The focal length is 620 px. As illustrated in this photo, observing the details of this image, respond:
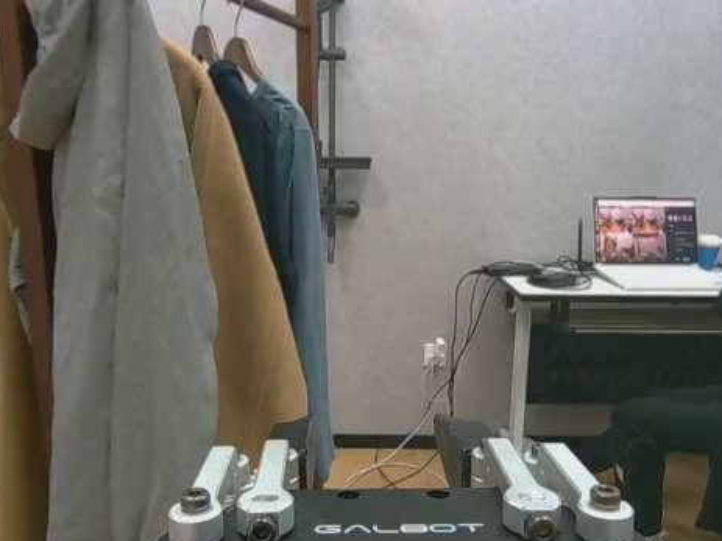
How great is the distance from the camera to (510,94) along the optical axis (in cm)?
217.9

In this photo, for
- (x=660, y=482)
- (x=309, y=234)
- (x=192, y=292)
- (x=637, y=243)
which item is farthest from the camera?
(x=637, y=243)

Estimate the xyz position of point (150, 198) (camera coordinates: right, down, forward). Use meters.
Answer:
(-0.186, -0.063, 0.540)

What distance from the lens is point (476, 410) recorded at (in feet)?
7.69

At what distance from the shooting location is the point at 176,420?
0.54 m

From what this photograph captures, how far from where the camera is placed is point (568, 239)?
2.26 m

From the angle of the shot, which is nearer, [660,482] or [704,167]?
[660,482]

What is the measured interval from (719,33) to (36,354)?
234.2 centimetres

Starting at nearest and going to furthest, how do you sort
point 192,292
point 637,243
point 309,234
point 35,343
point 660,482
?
point 192,292 < point 35,343 < point 309,234 < point 660,482 < point 637,243

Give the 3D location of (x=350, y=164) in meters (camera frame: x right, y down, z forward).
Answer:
(-0.038, -0.362, 2.116)

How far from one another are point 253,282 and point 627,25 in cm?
199.4

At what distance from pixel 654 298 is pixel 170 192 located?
1587 mm

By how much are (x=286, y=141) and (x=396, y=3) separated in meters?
1.38

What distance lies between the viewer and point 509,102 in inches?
86.01

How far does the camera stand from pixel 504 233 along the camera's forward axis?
2260mm

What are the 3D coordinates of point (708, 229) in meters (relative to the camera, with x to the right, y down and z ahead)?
(1.267, -0.147, 2.258)

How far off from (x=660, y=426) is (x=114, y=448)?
1.31 m

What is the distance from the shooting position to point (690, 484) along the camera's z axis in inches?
82.96

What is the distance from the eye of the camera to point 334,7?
2.12m

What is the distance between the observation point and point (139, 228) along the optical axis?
1.774 feet

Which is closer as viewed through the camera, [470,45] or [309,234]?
[309,234]

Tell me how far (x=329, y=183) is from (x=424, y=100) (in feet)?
1.47

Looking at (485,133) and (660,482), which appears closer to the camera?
(660,482)
